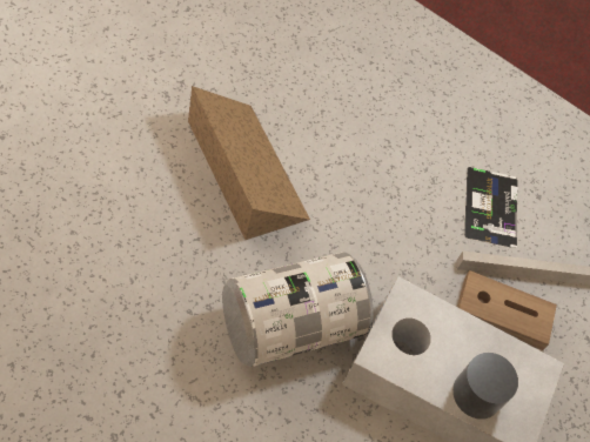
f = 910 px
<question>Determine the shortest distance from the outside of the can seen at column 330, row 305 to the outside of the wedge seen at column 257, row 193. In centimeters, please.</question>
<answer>5.5</answer>
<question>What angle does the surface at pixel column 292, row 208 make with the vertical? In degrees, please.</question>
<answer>51</answer>
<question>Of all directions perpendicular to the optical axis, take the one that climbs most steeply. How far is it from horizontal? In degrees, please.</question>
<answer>32</answer>
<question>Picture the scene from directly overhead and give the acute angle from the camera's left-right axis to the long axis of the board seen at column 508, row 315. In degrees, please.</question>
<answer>19</answer>
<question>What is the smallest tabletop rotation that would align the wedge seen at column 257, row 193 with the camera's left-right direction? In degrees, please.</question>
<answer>65</answer>
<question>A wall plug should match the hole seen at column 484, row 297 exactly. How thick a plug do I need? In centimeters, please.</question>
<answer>1.3</answer>
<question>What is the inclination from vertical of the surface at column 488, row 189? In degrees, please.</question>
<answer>90</answer>
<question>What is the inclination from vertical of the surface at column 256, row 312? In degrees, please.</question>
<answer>76</answer>
